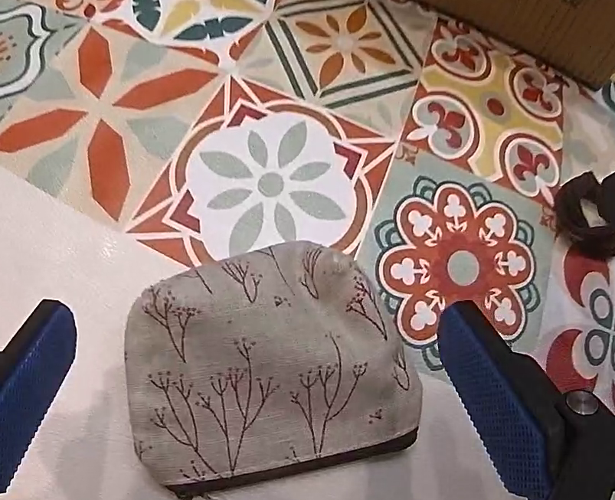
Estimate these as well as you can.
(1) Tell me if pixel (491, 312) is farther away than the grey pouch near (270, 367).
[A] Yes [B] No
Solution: [A] Yes
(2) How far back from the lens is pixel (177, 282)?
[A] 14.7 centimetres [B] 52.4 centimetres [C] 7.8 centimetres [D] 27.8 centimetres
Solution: [A] 14.7 centimetres
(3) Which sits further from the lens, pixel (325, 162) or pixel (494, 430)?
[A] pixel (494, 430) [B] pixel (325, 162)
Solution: [B] pixel (325, 162)
